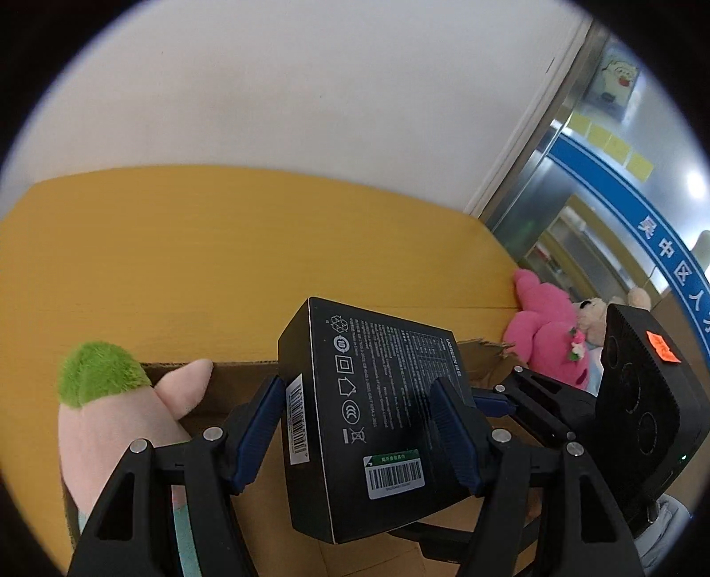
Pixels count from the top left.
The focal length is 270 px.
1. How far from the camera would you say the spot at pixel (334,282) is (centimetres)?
The estimated depth of the spot at pixel (334,282) from the camera is 37.2 centimetres.
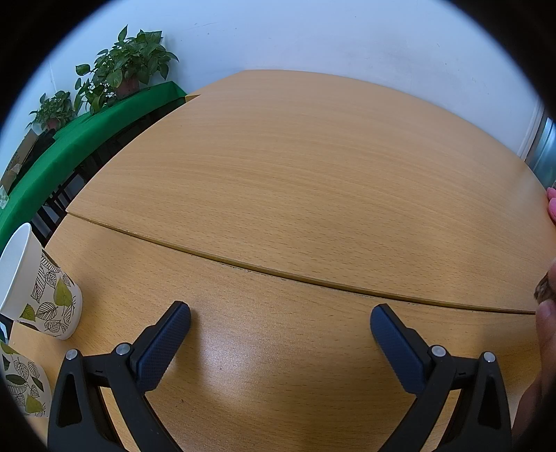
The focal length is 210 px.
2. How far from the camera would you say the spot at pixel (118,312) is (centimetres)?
The estimated depth of the spot at pixel (118,312) from the camera is 11.5 centimetres.
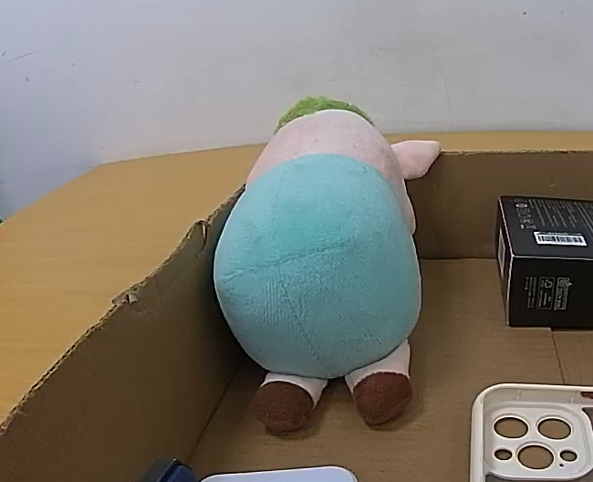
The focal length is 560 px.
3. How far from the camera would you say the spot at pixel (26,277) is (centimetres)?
The estimated depth of the spot at pixel (26,277) from the camera is 50.0 centimetres.
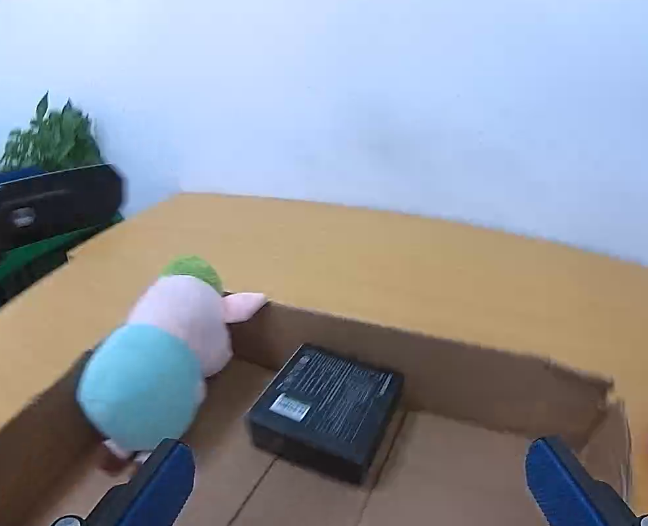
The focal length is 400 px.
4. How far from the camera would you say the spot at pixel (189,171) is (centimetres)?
The estimated depth of the spot at pixel (189,171) from the camera is 102.8 centimetres.
